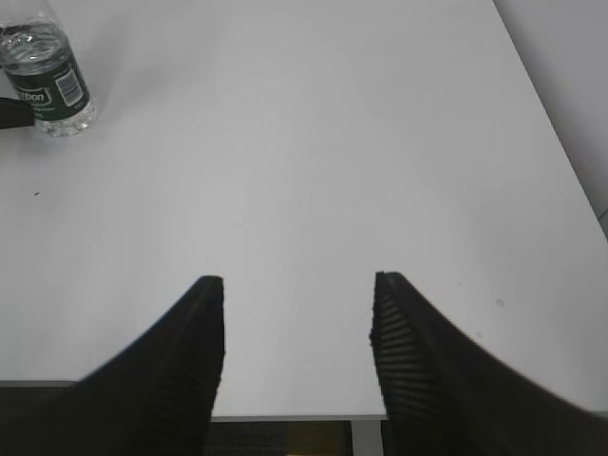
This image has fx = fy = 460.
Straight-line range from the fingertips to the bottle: 41.6 cm.
